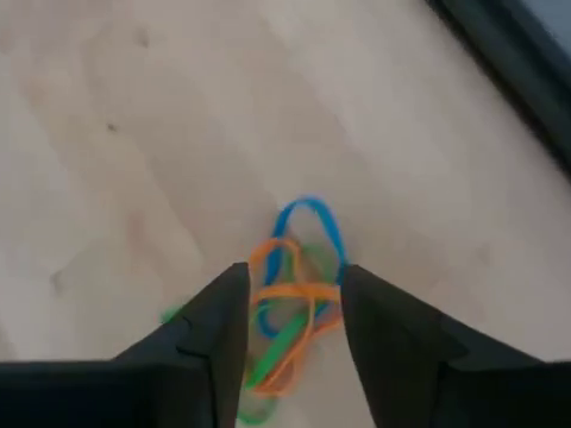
How far apart are the fingertips and the black frame rail at [544, 108]? Answer in a sentence. -> The black frame rail at [544, 108] sits 12.8 centimetres from the gripper's fingertips.
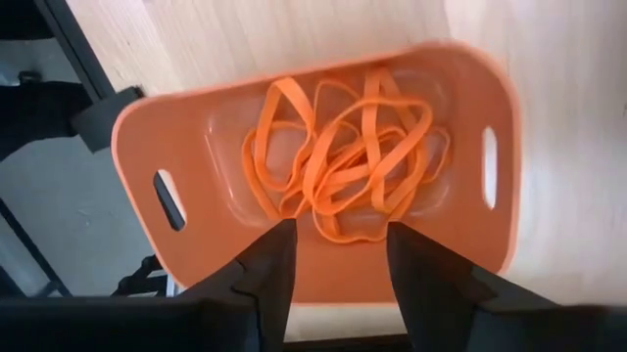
How far apart are the fingertips and the orange basket at [470, 167]? Answer in a sentence. -> The orange basket at [470, 167] sits 7.3 centimetres from the gripper's fingertips.
